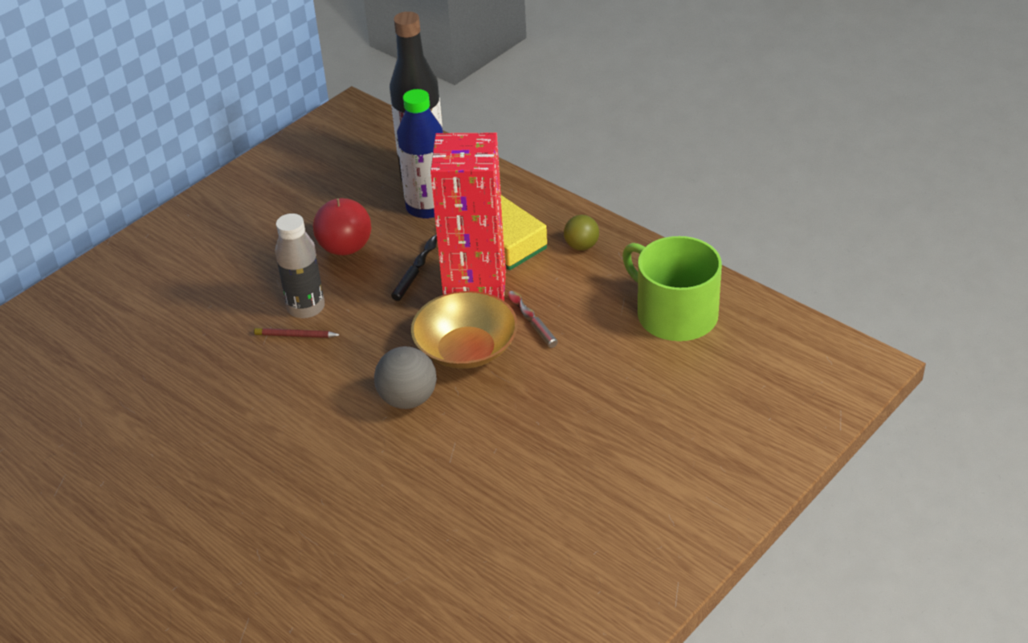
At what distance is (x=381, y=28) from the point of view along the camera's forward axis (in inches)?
148.53

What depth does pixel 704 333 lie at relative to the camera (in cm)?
165.1

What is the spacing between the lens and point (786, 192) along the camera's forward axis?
10.889 ft

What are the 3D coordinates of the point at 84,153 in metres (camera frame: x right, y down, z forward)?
(-0.537, -0.209, 1.835)

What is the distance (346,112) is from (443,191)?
47.8 cm

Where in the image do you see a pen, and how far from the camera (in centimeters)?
(294, 333), 167.5 centimeters

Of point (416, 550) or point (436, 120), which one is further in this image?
point (436, 120)

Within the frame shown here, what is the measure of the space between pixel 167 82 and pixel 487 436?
0.687 m

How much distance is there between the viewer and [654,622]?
4.491ft

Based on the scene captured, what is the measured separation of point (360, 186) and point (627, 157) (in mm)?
1638

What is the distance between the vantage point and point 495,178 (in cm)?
158.3

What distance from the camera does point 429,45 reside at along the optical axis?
3.676 meters

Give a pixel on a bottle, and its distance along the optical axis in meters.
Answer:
(298,268), 1.652 meters

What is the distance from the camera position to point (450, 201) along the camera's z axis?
5.211ft

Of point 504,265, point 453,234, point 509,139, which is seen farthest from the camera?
point 509,139

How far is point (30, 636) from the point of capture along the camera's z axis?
1389 millimetres

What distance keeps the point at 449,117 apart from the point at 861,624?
5.554 feet

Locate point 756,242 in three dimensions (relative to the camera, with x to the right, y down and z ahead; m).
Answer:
(0.529, -0.172, 3.195)

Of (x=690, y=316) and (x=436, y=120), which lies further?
(x=436, y=120)
